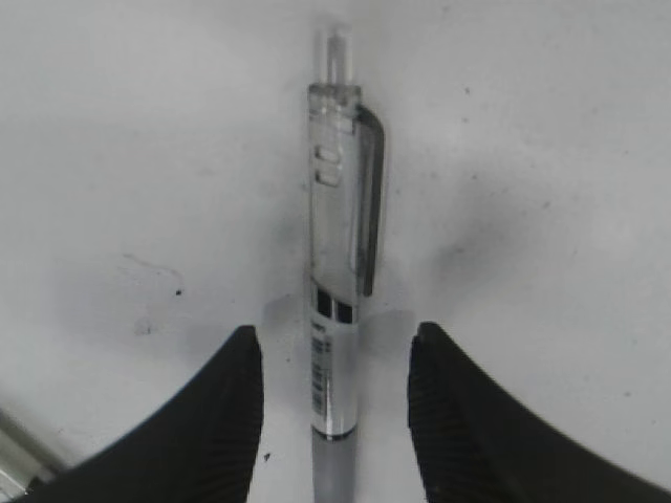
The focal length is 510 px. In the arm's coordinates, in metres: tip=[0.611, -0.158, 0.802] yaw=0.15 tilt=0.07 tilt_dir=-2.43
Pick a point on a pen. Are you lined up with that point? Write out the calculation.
Pen: at (338, 262)
Where the gripper would land: (332, 338)
Error right in the picture ≈ 0.001 m
Error up in the picture ≈ 0.020 m
Picture right, in the arm's axes = (cos(yaw), sin(yaw)) = (cos(0.15), sin(0.15)) = (0.989, 0.149)
Picture up, in the arm's axes = (-sin(yaw), cos(yaw)) = (-0.149, 0.989)
Move = error right * picture right + error up * picture up = 0.001 * (0.989, 0.149) + 0.020 * (-0.149, 0.989) = (-0.002, 0.020) m
New position = tip + move = (0.611, -0.158) + (-0.002, 0.020) = (0.609, -0.138) m
Length of the move = sqrt((-0.002)^2 + 0.020^2) = 0.02010 m
Lined up (within 0.02 m)? 0.02010 >= 0.02, so no
